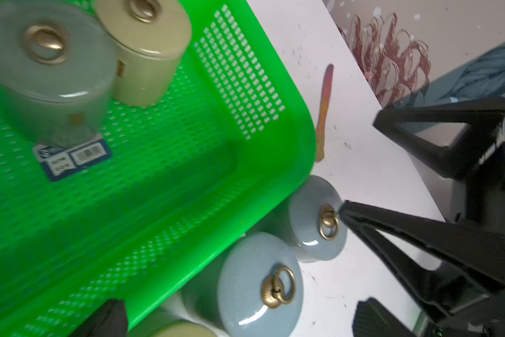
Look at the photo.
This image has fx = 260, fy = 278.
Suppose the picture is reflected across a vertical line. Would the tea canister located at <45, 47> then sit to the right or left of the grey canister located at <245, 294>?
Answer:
right
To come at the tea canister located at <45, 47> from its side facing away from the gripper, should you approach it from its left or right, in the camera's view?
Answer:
left
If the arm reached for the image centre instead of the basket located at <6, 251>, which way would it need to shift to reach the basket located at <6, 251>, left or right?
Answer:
left
